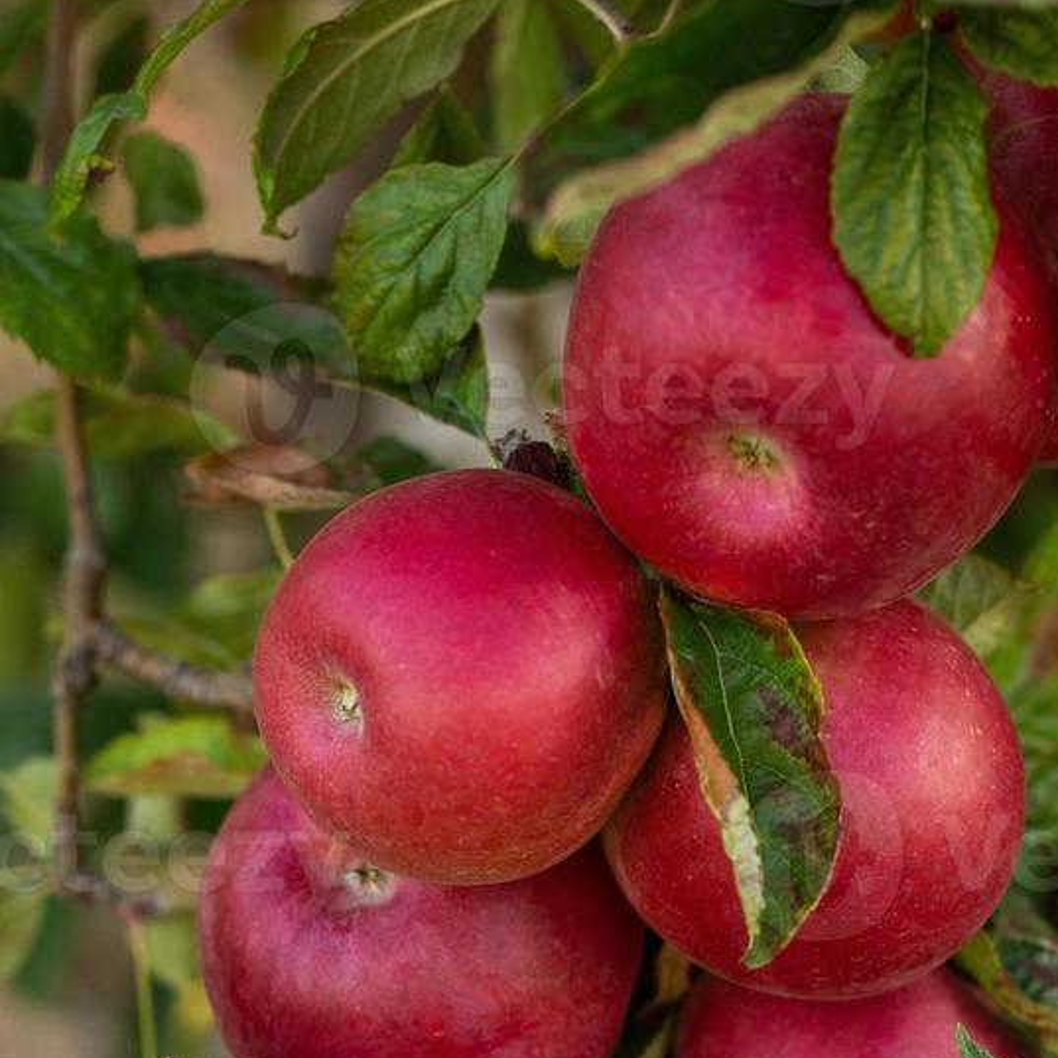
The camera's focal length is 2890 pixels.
### How much more depth does the apple cluster at 601,832 have than the ripe red apple at 793,387 in inches?
2.9 in.

### How far away does the point at 462,517 sit from the point where this was shot in inches?
16.9 in.

### How far does the camera sit from the point at 367,259 in inches?
18.4 in.

